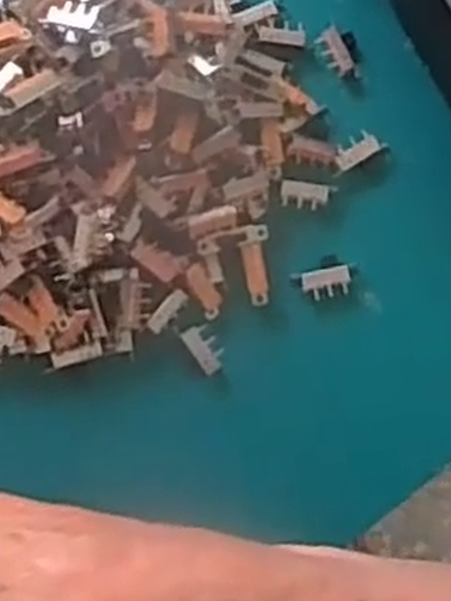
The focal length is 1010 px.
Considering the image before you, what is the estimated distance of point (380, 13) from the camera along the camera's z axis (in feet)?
1.13

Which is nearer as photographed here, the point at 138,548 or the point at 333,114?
the point at 138,548

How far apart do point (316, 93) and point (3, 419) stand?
15.1cm

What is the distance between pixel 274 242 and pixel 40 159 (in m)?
0.08

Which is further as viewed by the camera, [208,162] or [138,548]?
[208,162]

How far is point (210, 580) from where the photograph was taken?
0.902 feet

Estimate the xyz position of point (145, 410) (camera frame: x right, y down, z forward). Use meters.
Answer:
(-0.026, 0.036, 0.339)

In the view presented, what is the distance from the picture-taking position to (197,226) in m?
0.33

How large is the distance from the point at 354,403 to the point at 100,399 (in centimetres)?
8.4

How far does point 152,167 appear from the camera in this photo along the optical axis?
0.32 metres

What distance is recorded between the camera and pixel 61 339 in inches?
12.93

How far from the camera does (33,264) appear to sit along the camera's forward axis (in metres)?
0.32

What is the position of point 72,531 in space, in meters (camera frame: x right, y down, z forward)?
(-0.040, 0.060, 0.277)

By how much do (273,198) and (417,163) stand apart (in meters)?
0.05

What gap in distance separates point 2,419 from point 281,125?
133 mm

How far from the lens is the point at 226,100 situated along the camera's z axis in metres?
0.33

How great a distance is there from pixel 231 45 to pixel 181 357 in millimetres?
106

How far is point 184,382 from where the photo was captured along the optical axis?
0.34 meters

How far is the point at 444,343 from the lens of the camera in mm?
344

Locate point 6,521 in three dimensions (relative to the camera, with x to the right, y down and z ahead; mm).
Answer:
(-57, 57, 276)
